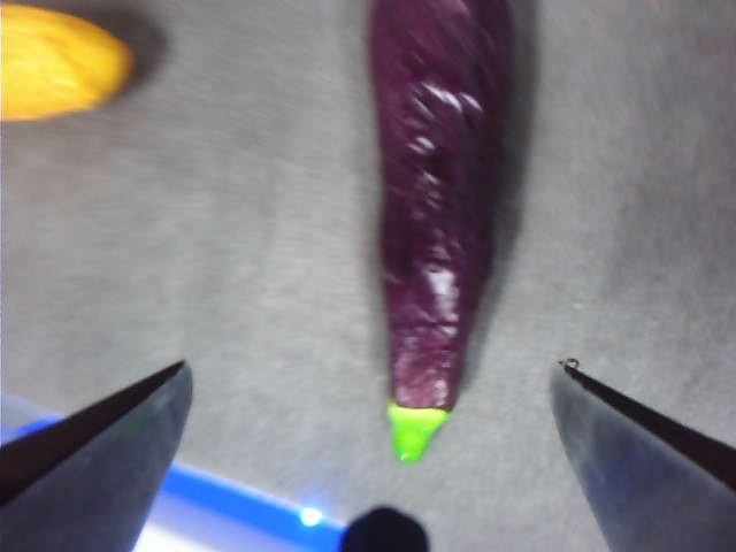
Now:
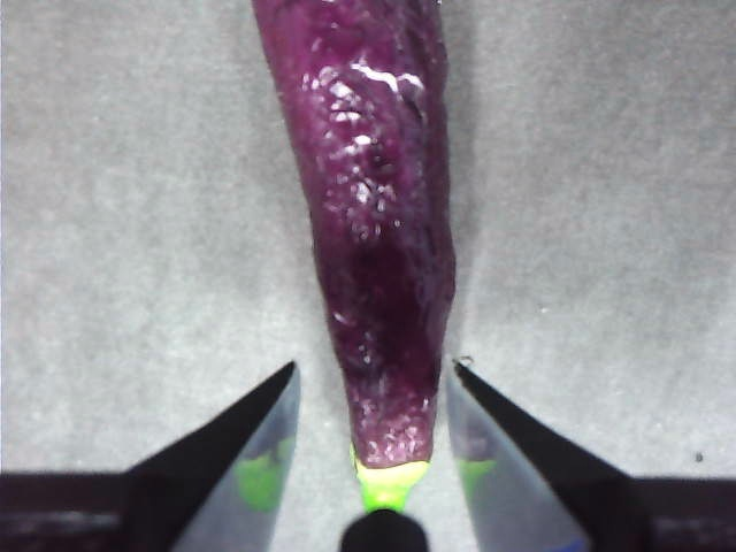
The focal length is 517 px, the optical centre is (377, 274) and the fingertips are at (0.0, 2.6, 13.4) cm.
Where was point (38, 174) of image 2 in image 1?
[191, 150]
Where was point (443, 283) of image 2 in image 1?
[479, 264]
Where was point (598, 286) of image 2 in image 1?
[629, 290]
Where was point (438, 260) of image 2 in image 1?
[477, 244]
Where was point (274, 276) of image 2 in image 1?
[353, 249]
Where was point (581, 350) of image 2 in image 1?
[608, 344]
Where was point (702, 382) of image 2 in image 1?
[717, 388]
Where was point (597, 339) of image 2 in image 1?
[623, 337]
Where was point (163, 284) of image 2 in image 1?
[268, 246]
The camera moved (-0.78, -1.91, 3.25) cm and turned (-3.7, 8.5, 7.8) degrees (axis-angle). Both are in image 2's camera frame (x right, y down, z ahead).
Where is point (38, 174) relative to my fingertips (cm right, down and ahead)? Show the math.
In image 1: (191, 150)
Lens distortion: small
Corrected for the turn = (191, 150) rotated by (3.7, -8.5, -7.8) degrees = (75, 138)
Shift in x = 75 - 38 = 37 px
Pixels from centre = 75 - 377 = -302 px
Depth = (focal length * move right - pixels from centre * move ahead) / shift = (517 * (-0.78) - (-302) * 3.25) / 37 = (-403.26 - (-981.5)) / 37 = 578.24 / 37 = 15.6 cm
Right of the camera = (x - centre x) * depth / focal length = (38 - 377) * 15.6 / 517 = -10.2 cm
Down from the camera = (y - centre y) * depth / focal length = (174 - 274) * 15.6 / 517 = -3.0 cm
Offset = (right, down, depth) - fingertips = (-10.2, -3.0, 15.6) - (0.0, 2.6, 13.4) = (-10.2, -5.6, 2.2) cm
Would closing now pinch that exact spot? no
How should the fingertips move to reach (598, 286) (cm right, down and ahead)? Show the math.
In image 1: (629, 290)
Lens distortion: small
Corrected for the turn = (629, 290) rotated by (3.7, -8.5, -7.8) degrees = (538, 229)
Shift in x = 538 - 598 = -60 px
Pixels from centre = 538 - 377 = 161 px
Depth = (focal length * move right - pixels from centre * move ahead) / shift = (517 * (-0.78) - 161 * 3.25) / (-60) = (-403.26 - 523.25) / (-60) = -926.51 / (-60) = 15.4 cm
Right of the camera = (x - centre x) * depth / focal length = (598 - 377) * 15.4 / 517 = 6.6 cm
Down from the camera = (y - centre y) * depth / focal length = (286 - 274) * 15.4 / 517 = 0.4 cm
Offset = (right, down, depth) - fingertips = (6.6, 0.4, 15.4) - (0.0, 2.6, 13.4) = (6.6, -2.2, 2.0) cm
Would closing now pinch that exact spot? no
